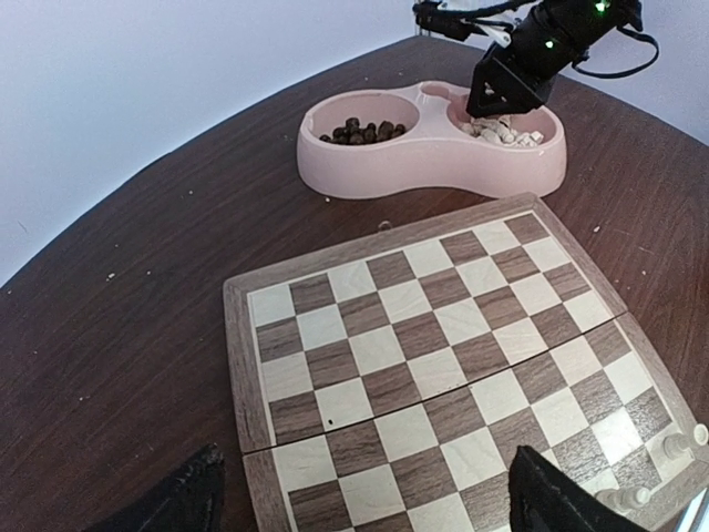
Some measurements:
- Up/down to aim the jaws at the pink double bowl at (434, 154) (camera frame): up
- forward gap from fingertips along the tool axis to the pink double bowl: 302 millimeters
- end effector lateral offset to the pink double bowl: right by 64 millimeters
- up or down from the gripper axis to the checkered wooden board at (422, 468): down
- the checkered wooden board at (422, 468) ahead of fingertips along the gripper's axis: 67 millimeters
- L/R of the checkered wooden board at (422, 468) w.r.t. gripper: right
